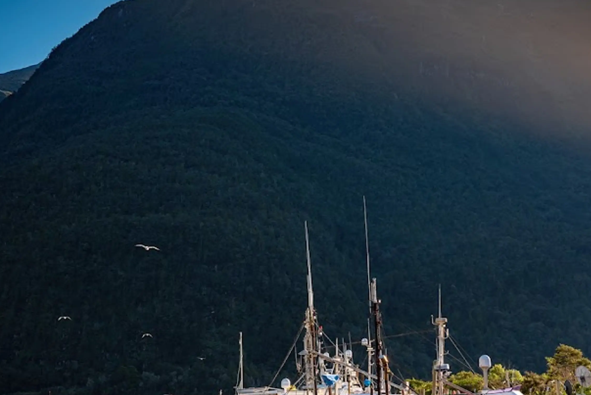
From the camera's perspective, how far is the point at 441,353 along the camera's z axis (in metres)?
38.1

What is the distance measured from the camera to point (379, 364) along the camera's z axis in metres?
35.4

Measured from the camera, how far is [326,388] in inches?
2101

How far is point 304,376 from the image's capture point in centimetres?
5705

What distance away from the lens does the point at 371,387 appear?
37891mm

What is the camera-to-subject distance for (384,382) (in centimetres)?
3796

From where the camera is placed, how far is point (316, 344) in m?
48.1

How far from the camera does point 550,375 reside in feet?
216

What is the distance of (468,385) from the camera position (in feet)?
204
